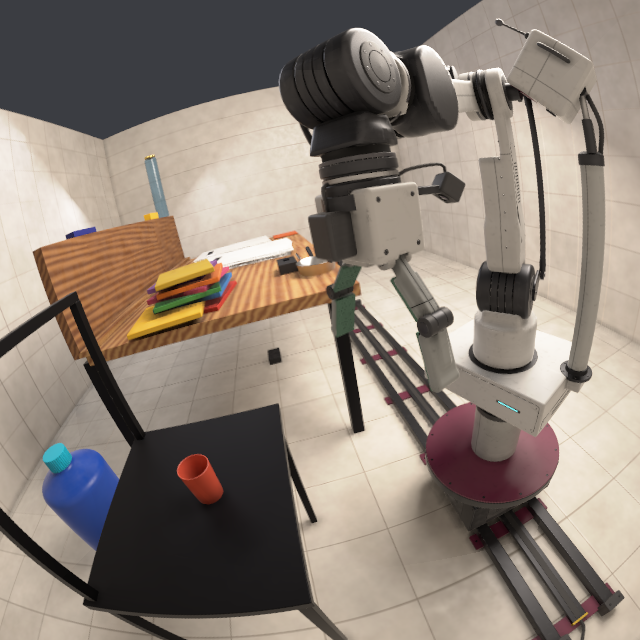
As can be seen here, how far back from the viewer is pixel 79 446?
1611mm

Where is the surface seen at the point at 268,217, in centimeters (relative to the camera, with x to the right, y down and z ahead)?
(-70.6, -140.6, 418.2)

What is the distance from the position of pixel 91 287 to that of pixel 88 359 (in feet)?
1.126

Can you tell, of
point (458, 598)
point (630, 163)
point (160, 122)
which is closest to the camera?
point (458, 598)

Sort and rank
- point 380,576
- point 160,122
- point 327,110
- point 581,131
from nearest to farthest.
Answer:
point 327,110 < point 380,576 < point 581,131 < point 160,122

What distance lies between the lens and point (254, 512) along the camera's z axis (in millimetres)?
525

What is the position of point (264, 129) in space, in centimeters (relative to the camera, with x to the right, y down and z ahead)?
(-74.7, -256.5, 372.4)

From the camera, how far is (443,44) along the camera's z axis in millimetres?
2232

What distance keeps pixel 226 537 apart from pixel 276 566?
0.118 m

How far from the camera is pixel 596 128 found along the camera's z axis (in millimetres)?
1229

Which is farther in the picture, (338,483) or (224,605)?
(338,483)

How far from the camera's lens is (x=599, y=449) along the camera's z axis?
914 millimetres

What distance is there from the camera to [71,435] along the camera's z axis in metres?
1.731

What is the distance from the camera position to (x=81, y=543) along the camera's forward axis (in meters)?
0.926

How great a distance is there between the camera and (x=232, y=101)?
3488 millimetres

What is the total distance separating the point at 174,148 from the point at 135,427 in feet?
13.494

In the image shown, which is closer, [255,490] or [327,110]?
[327,110]

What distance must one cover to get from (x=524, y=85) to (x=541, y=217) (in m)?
0.308

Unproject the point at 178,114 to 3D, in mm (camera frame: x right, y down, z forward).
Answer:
(-1918, -2786, 3402)

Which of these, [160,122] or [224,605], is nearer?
[224,605]

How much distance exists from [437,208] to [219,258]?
2.831 m

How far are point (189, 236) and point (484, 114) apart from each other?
4221 mm

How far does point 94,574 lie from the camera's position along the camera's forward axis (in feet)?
1.216
